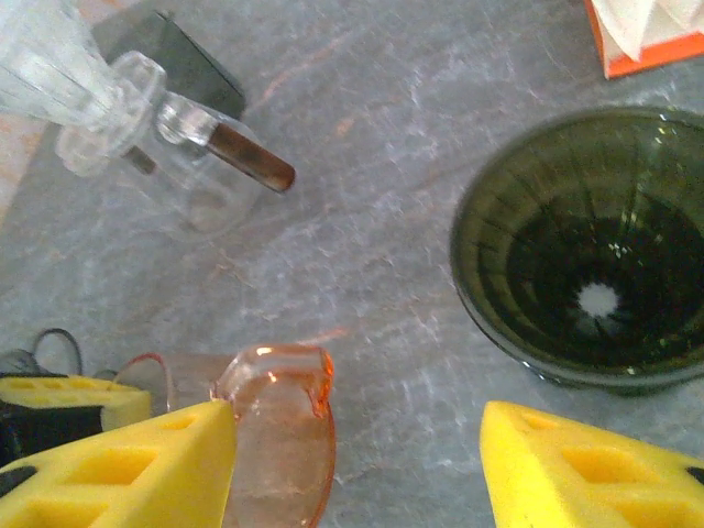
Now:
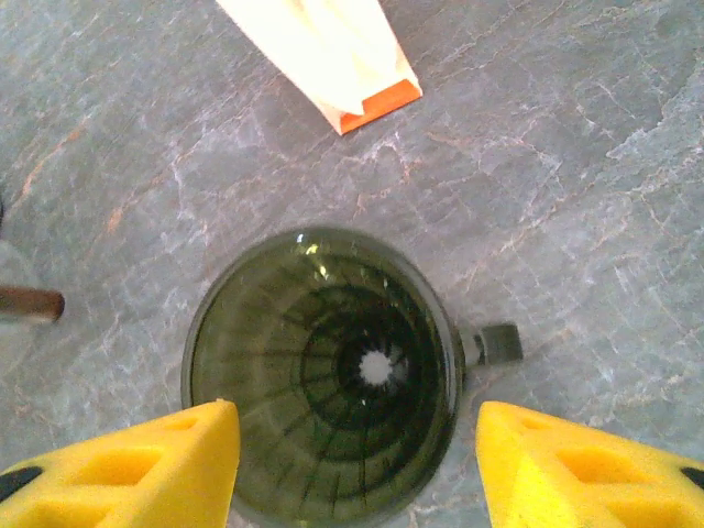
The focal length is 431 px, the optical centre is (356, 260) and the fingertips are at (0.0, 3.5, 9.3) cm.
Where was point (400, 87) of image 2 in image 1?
[691, 40]
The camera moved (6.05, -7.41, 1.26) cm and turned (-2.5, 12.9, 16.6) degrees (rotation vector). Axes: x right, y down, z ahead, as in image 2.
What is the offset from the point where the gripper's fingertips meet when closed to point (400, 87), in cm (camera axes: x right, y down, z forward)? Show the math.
Match in image 1: (691, 40)
Lens distortion: small
Corrected for the turn = (691, 40) rotated by (2.5, -12.9, -16.6) degrees = (496, -23)
Disparity in y = -23 − 87 = -110 px
Pixels from centre = -23 − 260 = -283 px
Depth = (focal length × move down − pixels from centre × move ahead) / disparity = (431 × (-7.41) − (-283) × 1.26) / (-110) = (-3193.71 − (-356.58)) / (-110) = -2837.13 / (-110) = 25.8 cm
Right of the camera = (x − centre x) × depth / focal length = (400 − 356) × 25.8 / 431 = 2.6 cm
Down from the camera = (y − centre y) × depth / focal length = (87 − 260) × 25.8 / 431 = -10.4 cm
Offset = (right, down, depth) − fingertips = (2.6, -10.4, 25.8) − (0.0, 3.5, 9.3) = (2.6, -13.9, 16.5) cm
Between the fingers? no
